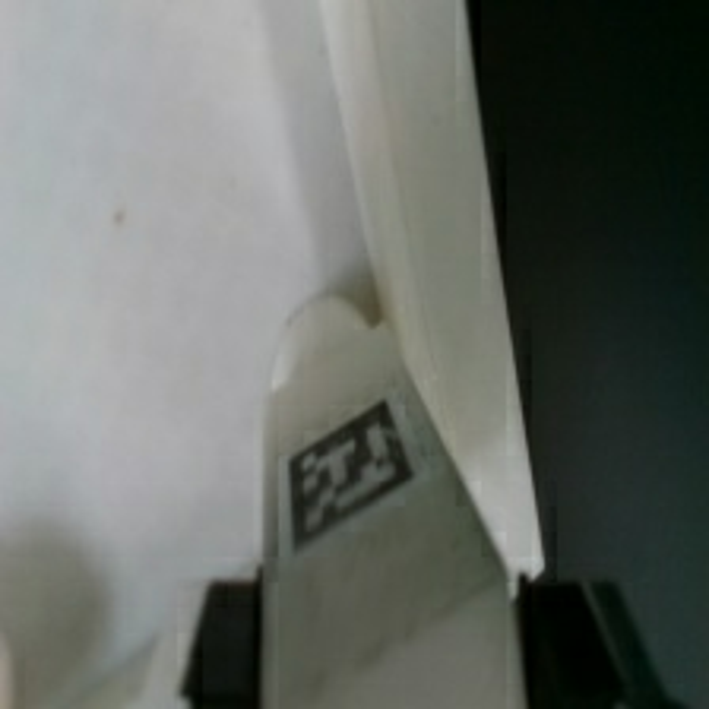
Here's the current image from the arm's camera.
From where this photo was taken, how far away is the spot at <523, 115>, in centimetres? 14.6cm, roughly.
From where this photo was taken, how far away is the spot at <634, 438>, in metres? 0.175m or so.
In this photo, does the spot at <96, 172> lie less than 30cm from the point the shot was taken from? yes
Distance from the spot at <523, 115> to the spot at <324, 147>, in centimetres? Best guess: 6.0cm.
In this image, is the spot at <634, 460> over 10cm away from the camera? yes
